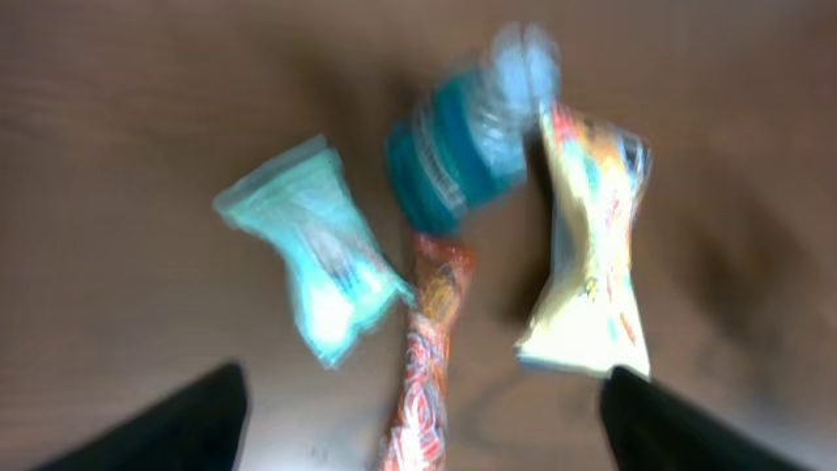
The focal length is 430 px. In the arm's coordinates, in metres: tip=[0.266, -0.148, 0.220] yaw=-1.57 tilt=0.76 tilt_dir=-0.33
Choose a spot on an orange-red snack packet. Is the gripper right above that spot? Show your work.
Orange-red snack packet: pixel (416, 445)
Going straight down, the gripper lands at: (329, 358)
Gap right in the picture ≈ 0.060 m
Gap up in the picture ≈ -0.056 m
Picture right, in the arm's axes = (cos(yaw), sin(yaw)) = (cos(-1.57), sin(-1.57)) = (0.001, -1.000)
Picture up, in the arm's axes = (-sin(yaw), cos(yaw)) = (1.000, 0.001)
Move = gap right · picture right + gap up · picture up = 0.060 · (0.001, -1.000) + (-0.056) · (1.000, 0.001) = (-0.056, -0.060) m
Target = tip + move = (0.266, -0.148) + (-0.056, -0.060) = (0.210, -0.208) m
Length of the move = √((-0.056)² + (-0.060)²) = 0.082 m
Lined up (within 0.02 m)? 0.082 ≥ 0.02, so no
